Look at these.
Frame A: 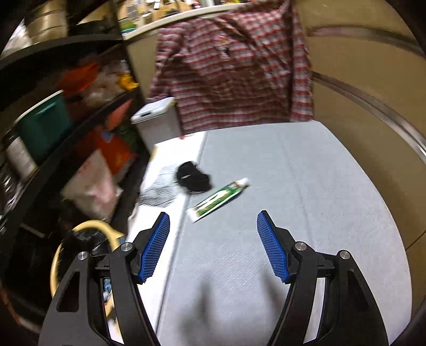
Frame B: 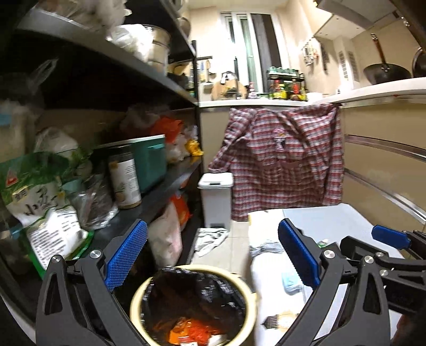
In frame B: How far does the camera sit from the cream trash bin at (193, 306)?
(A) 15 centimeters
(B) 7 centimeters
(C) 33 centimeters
C
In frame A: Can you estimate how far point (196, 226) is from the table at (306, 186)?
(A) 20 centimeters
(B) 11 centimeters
A
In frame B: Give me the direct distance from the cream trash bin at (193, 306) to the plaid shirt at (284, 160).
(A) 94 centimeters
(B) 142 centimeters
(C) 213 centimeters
A
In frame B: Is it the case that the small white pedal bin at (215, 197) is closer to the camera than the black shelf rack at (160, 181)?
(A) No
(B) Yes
A
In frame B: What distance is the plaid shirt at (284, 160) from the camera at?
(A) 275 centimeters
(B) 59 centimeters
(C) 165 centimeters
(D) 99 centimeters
D
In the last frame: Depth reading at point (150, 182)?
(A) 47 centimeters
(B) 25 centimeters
A
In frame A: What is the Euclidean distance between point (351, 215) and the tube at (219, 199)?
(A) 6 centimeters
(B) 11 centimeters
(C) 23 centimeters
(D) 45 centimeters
C
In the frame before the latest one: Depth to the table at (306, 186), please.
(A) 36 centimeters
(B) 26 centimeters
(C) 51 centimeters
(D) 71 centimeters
B
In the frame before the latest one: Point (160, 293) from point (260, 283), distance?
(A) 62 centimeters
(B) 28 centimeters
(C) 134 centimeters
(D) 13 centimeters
D
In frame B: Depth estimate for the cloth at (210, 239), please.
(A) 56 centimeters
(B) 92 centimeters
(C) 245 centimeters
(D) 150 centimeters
B
